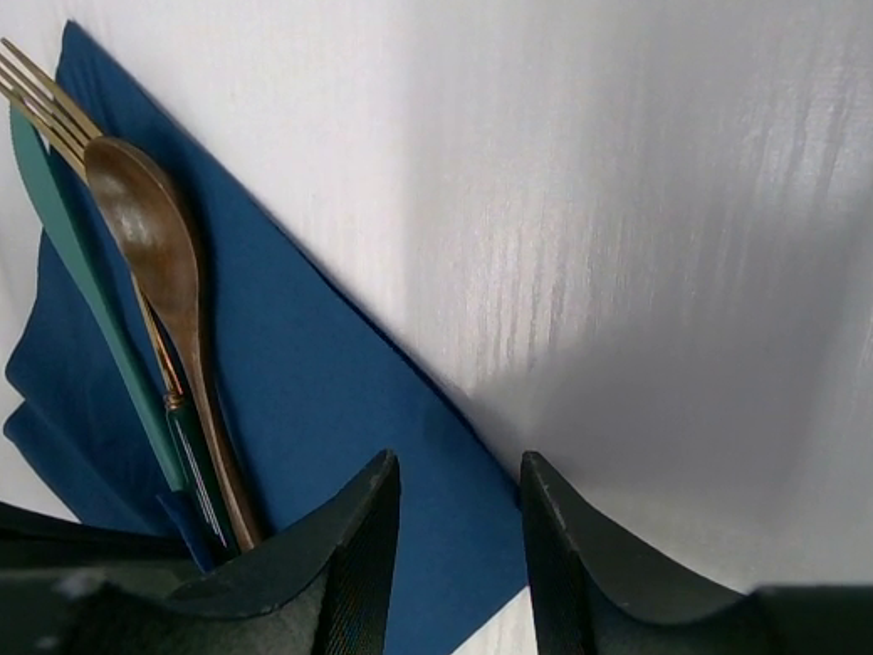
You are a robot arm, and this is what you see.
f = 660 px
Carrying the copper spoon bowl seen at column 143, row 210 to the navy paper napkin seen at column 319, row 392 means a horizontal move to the right in the frame.
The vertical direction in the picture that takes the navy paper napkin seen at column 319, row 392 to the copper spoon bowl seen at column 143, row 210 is up.
